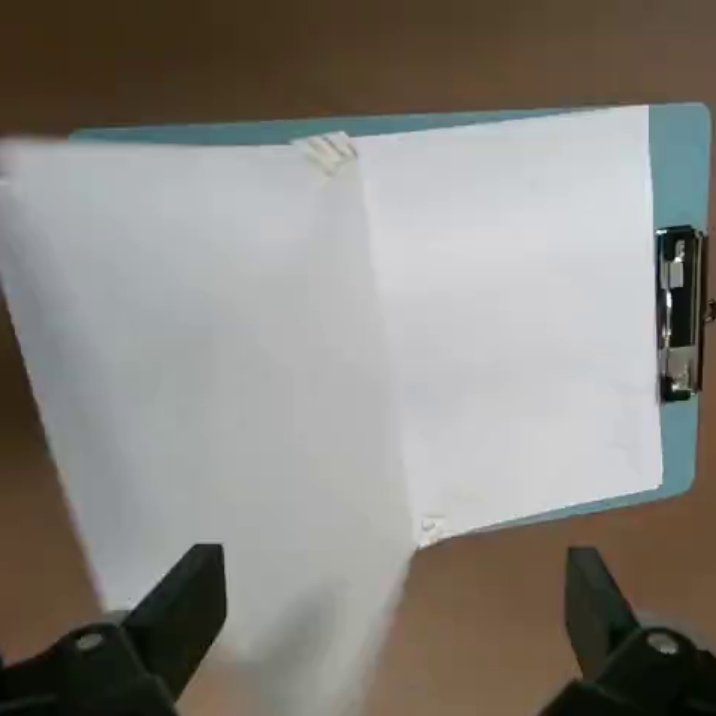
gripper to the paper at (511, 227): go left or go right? Right
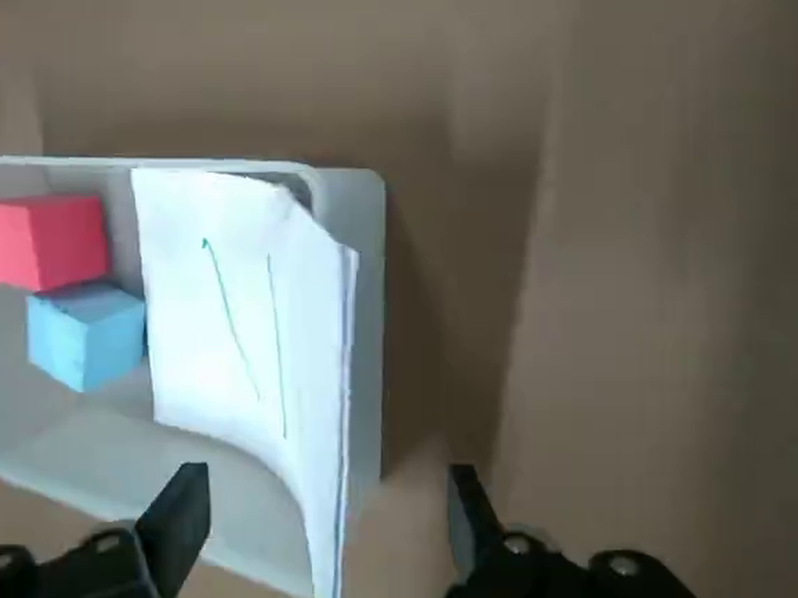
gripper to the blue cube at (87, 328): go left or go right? Left
